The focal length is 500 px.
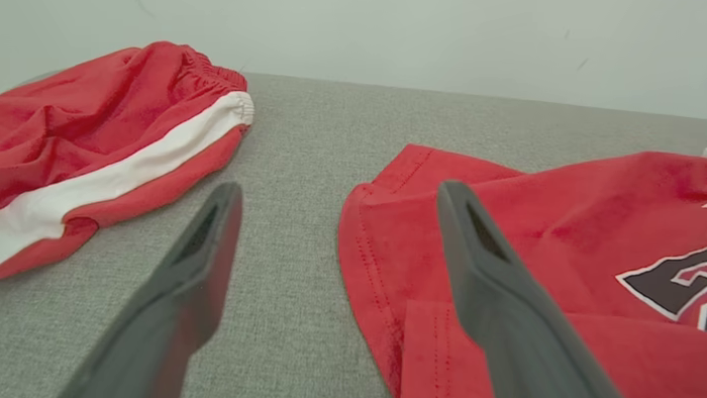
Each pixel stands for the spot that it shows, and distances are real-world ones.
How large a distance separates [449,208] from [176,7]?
1.892 ft

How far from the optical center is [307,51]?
0.601 m

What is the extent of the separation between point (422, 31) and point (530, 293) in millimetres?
560

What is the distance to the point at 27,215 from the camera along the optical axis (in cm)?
23.3

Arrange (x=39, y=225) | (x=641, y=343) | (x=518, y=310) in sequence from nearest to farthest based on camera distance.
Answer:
(x=518, y=310) → (x=641, y=343) → (x=39, y=225)

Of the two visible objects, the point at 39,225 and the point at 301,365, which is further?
the point at 39,225

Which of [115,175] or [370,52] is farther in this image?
[370,52]

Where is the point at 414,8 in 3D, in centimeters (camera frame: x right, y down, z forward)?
(7.2, -22.7, 57.7)

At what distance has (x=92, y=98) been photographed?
29.2 centimetres

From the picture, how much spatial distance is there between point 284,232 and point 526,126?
235mm

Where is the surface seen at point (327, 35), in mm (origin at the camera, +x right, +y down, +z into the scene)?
(-33, -200, 592)

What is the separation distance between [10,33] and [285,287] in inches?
23.19

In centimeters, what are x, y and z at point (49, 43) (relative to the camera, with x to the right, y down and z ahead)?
(-38.6, -19.6, 59.2)

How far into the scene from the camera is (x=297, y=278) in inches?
9.36

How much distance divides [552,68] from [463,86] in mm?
112

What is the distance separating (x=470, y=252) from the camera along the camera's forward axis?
0.290 ft

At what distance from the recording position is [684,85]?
0.632 metres

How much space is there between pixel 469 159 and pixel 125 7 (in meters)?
0.480

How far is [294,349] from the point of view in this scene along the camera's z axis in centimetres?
21.1

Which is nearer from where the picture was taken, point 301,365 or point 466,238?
point 466,238

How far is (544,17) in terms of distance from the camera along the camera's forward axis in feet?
1.919

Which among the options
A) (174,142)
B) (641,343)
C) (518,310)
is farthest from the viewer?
(174,142)

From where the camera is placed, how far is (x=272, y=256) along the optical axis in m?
0.247
